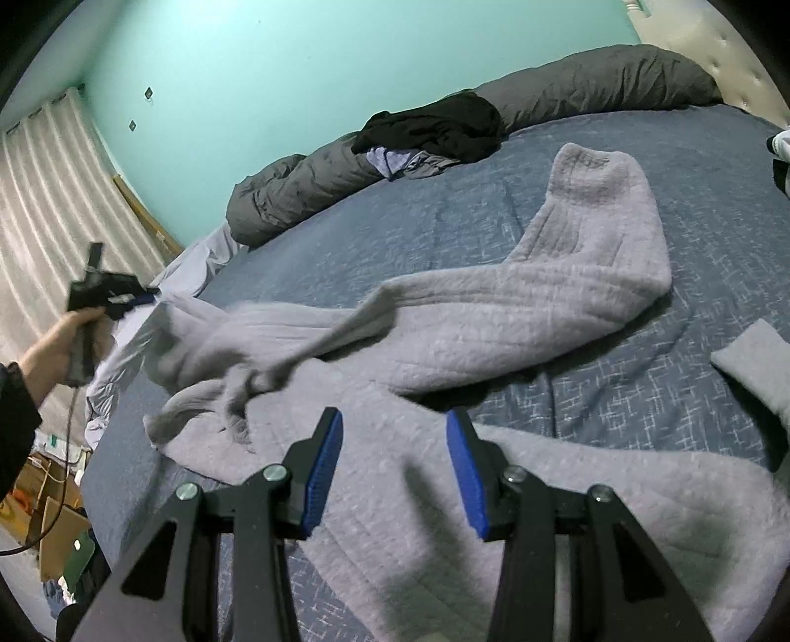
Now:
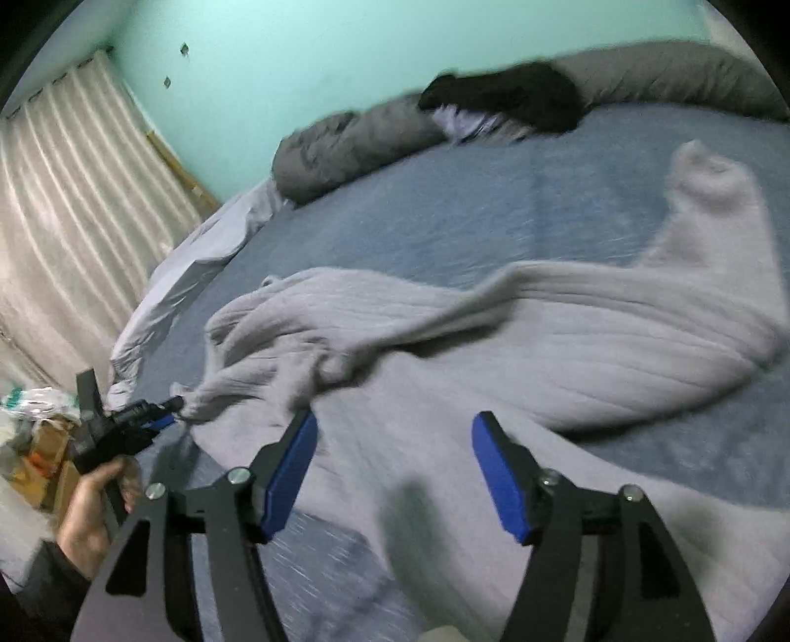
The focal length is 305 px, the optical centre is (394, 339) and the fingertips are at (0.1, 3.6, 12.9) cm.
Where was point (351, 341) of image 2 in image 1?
[270, 360]
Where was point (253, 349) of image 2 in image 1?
[203, 373]
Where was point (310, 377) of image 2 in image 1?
[244, 390]
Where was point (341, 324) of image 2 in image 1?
[264, 347]
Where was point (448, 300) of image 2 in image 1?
[339, 319]
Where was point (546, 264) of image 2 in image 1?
[409, 277]
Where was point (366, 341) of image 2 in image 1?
[280, 360]
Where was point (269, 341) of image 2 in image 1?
[214, 365]
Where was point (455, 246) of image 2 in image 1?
[366, 272]
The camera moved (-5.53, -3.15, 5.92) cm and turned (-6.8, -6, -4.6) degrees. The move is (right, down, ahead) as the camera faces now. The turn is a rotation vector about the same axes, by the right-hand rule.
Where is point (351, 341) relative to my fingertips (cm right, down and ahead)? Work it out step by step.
Match in image 1: (270, 360)
Lens distortion: too large to triangulate
Depth by eye ≈ 21.4 cm
Right of the camera = (x − centre x) × depth ÷ focal length = (351 − 394) × 21.4 ÷ 305 = -3.0 cm
Down from the camera = (y − centre y) × depth ÷ focal length = (341 − 339) × 21.4 ÷ 305 = 0.1 cm
From the fingertips = (right, down, depth) − fingertips = (-3.0, 0.1, 21.4) − (0.1, 3.6, 12.9) = (-3.1, -3.5, 8.5) cm
Between the fingers? no
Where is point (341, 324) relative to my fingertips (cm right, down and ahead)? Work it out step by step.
Match in image 1: (264, 347)
Lens distortion: too large to triangulate
Depth by eye ≈ 22.9 cm
Right of the camera = (x − centre x) × depth ÷ focal length = (341 − 394) × 22.9 ÷ 305 = -4.0 cm
Down from the camera = (y − centre y) × depth ÷ focal length = (324 − 339) × 22.9 ÷ 305 = -1.1 cm
From the fingertips = (right, down, depth) − fingertips = (-4.0, -1.1, 22.9) − (0.1, 3.6, 12.9) = (-4.1, -4.7, 10.0) cm
Between the fingers? no
